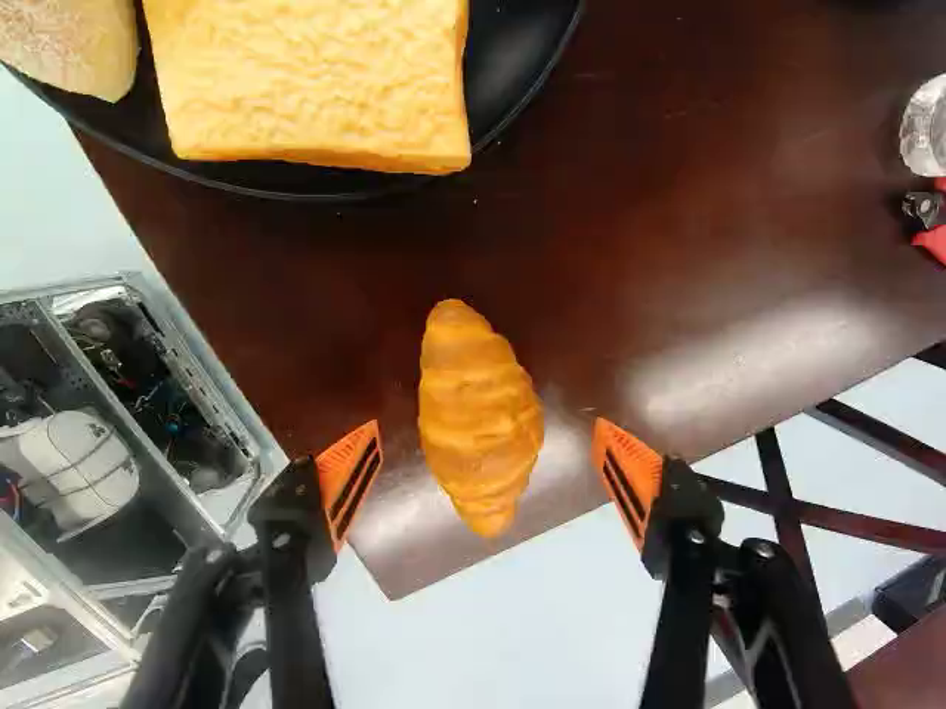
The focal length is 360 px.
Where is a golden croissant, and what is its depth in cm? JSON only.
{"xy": [481, 409], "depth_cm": 16.9}
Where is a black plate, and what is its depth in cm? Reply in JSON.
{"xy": [518, 40], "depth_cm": 14.8}
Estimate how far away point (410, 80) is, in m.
0.126
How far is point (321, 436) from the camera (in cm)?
19.8
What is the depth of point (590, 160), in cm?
18.2
